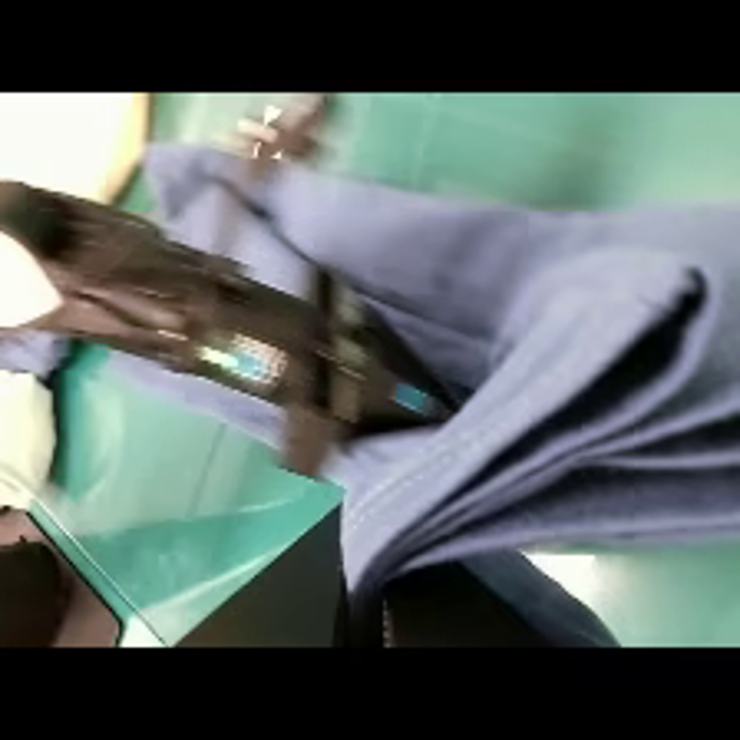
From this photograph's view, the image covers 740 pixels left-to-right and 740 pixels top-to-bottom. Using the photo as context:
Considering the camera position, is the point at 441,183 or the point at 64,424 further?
the point at 64,424

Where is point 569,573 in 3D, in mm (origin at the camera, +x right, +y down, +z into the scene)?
(140, 91, 426)

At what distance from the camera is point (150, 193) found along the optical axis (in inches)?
26.61

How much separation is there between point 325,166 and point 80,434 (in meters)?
0.379

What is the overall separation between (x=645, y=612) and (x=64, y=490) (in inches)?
22.59

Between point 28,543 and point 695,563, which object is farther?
point 28,543

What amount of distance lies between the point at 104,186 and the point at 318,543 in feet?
2.081

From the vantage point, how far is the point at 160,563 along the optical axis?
2.196 ft

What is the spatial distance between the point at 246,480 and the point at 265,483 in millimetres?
22

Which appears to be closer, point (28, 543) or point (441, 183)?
point (441, 183)

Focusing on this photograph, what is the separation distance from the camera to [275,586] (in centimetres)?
12.3

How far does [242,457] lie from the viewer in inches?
23.56

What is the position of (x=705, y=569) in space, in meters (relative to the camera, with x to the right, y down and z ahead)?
(0.193, 0.080, 0.381)

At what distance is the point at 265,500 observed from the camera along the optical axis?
0.583m

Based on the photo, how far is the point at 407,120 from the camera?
0.503 m

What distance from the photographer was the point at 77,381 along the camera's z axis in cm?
75.9

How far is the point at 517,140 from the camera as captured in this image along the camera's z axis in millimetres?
451

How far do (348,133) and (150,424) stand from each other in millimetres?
306

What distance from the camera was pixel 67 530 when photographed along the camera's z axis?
0.768 meters

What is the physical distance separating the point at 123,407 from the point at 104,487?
0.083 m

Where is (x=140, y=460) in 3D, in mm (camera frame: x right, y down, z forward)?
(-164, 45, 688)

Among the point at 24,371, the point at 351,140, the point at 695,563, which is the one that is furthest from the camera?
the point at 24,371

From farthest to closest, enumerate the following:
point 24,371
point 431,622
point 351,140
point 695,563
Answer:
point 24,371 → point 351,140 → point 695,563 → point 431,622
